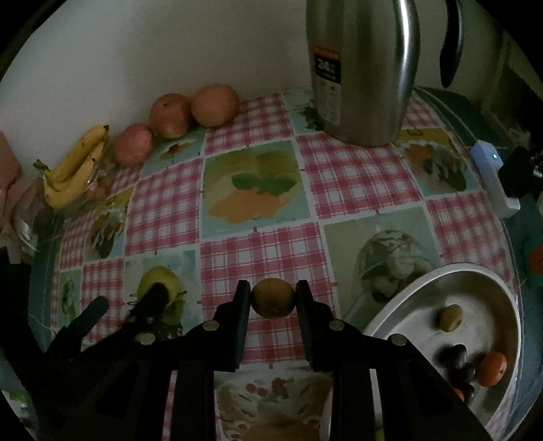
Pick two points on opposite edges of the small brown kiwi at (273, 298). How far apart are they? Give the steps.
Real span: about 2.4 cm
Opposite edges: (273, 277), (273, 319)
Span in the image = 319 - 277 = 42 px
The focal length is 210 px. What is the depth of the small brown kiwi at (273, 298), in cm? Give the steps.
Distance = focal length * real span / span in the image = 210 * 2.4 / 42 = 12.0 cm
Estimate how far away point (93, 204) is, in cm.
29.0
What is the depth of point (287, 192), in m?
0.21
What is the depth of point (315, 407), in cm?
13.1
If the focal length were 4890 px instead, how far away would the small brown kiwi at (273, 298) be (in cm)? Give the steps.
Distance = focal length * real span / span in the image = 4890 * 2.4 / 42 = 279.4 cm
